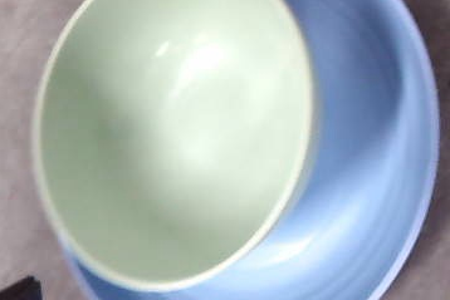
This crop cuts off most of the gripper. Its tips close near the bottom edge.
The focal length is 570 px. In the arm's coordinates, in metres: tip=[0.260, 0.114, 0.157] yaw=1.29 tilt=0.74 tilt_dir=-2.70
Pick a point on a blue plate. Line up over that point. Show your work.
Blue plate: pixel (337, 250)
Spot straight below the gripper: (394, 277)
Offset right in the picture ≈ -0.030 m
Offset up in the picture ≈ 0.009 m
Picture right, in the arm's axes = (cos(yaw), sin(yaw)) = (cos(1.29), sin(1.29)) = (0.277, 0.961)
Picture up, in the arm's axes = (-sin(yaw), cos(yaw)) = (-0.961, 0.277)
Move = offset right × picture right + offset up × picture up = -0.030 × (0.277, 0.961) + 0.009 × (-0.961, 0.277) = (-0.017, -0.026) m
New position = tip + move = (0.260, 0.114) + (-0.017, -0.026) = (0.243, 0.088) m
Length of the move = √((-0.017)² + (-0.026)²) = 0.031 m
Already lined up (within 0.02 m)? 0.031 ≥ 0.02, so no
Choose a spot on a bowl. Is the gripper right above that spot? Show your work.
Bowl: pixel (172, 131)
Spot straight below the gripper: (394, 277)
Offset right in the picture ≈ -0.116 m
Offset up in the picture ≈ 0.069 m
Picture right, in the arm's axes = (cos(yaw), sin(yaw)) = (cos(1.29), sin(1.29)) = (0.277, 0.961)
Picture up, in the arm's axes = (-sin(yaw), cos(yaw)) = (-0.961, 0.277)
Move = offset right × picture right + offset up × picture up = -0.116 × (0.277, 0.961) + 0.069 × (-0.961, 0.277) = (-0.098, -0.092) m
New position = tip + move = (0.260, 0.114) + (-0.098, -0.092) = (0.162, 0.022) m
Length of the move = √((-0.098)² + (-0.092)²) = 0.134 m
Lined up (within 0.02 m)? 0.134 ≥ 0.02, so no
